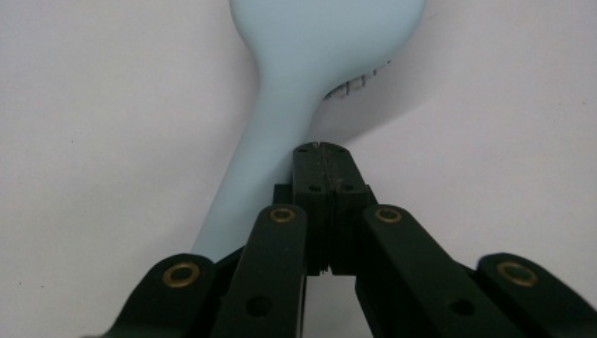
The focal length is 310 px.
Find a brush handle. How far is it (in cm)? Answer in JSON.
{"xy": [276, 130], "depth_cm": 9.4}
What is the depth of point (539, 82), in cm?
13.5
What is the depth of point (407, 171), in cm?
12.6
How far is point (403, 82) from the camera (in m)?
0.136
